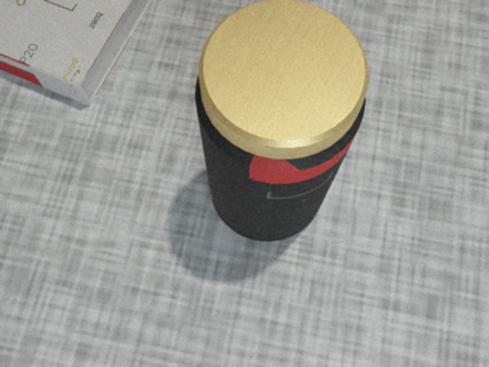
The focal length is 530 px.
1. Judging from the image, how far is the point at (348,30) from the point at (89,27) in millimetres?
203 mm
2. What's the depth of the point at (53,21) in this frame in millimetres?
347 mm
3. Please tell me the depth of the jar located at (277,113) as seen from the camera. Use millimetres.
194 mm
